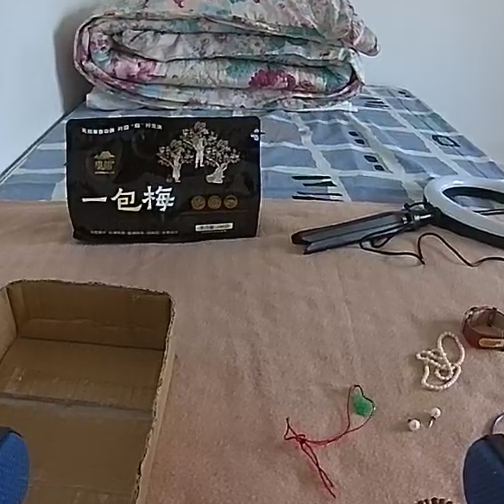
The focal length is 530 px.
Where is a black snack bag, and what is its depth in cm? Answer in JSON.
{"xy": [145, 177], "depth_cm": 62.1}
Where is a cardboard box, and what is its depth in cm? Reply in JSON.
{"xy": [68, 364], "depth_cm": 44.8}
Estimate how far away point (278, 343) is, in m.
0.50
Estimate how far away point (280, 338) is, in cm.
50.2
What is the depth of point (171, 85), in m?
1.23
